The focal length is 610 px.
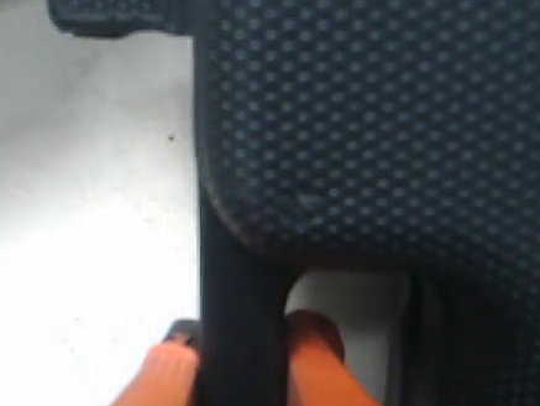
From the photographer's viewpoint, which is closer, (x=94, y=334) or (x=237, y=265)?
(x=237, y=265)

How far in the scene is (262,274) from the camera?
0.097 m

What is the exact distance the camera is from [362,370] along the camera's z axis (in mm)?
153

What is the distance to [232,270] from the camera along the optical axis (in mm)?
98

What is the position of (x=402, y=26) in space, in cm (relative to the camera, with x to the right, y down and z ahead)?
(1.7, -2.2, 7.8)

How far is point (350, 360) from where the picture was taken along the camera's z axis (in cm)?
15.2

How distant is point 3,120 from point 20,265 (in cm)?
3.6

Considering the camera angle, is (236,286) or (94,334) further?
(94,334)

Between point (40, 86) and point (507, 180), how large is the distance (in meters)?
0.103

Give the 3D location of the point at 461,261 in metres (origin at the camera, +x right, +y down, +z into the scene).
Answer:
(0.027, 0.008, 0.089)

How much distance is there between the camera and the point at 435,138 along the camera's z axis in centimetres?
8.2

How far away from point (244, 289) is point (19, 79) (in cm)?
7.9

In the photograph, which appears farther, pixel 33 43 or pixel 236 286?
pixel 33 43

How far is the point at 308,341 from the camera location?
0.106 m

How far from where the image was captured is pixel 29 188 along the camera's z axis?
0.476 ft

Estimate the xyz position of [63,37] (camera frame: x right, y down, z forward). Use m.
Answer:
(-0.046, -0.037, 0.135)

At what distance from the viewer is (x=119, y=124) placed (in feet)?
0.460

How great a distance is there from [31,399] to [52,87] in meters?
0.083

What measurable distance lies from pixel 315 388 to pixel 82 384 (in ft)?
0.301

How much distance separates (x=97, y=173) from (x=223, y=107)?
0.072 meters

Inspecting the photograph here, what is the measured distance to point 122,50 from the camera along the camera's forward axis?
135mm
